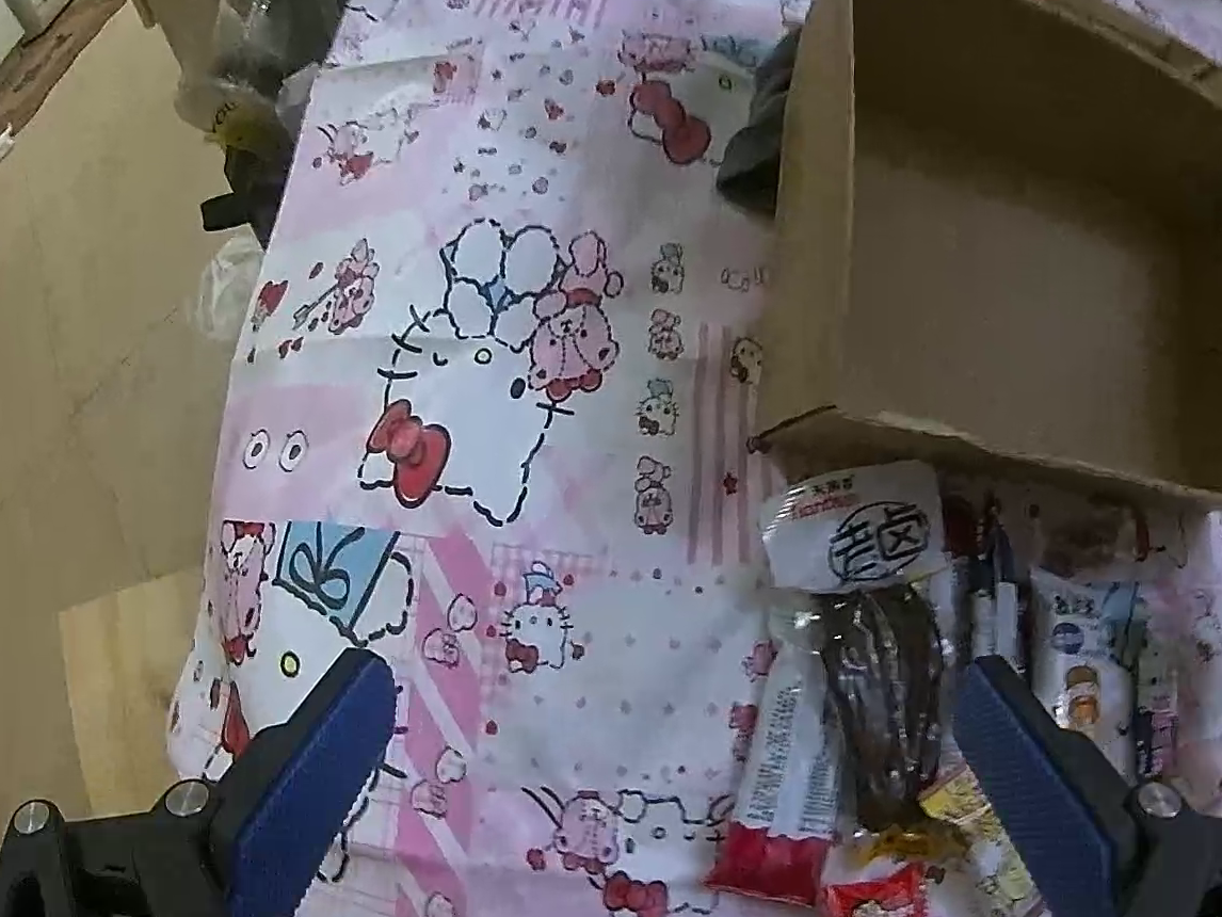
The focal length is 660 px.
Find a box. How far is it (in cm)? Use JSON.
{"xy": [1072, 264], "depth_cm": 28.0}
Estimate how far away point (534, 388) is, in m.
0.254
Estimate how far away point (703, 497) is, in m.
0.248
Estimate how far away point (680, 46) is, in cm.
33.3
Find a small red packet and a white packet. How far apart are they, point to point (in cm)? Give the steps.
Small red packet: pixel (877, 906), depth ≈ 18.8 cm
White packet: pixel (855, 531), depth ≈ 22.9 cm
Offset across the image ≈ 13.4 cm
Depth offset = 22.9 − 18.8 = 4.1 cm
Total distance = √(offset across the image² + depth offset²) = √(13.4² + 4.1²) = 14.0 cm
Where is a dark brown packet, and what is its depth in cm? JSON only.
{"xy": [886, 702], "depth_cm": 20.8}
